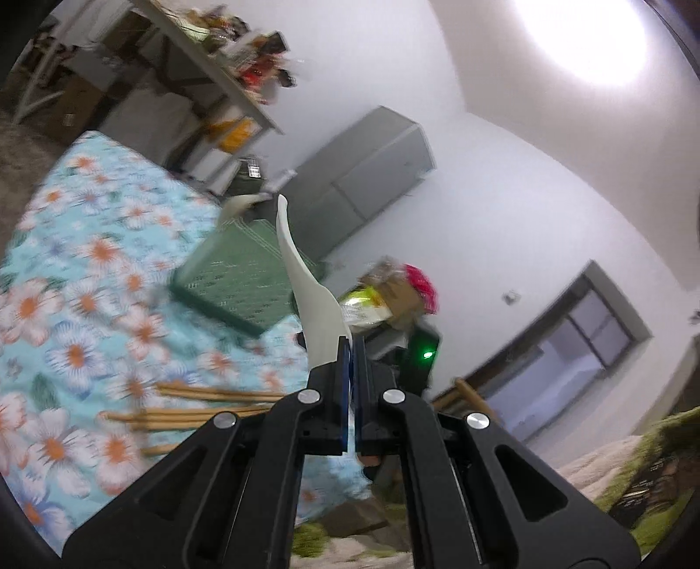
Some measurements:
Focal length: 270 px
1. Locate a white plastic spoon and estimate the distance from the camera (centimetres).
(306, 289), 15.4 cm
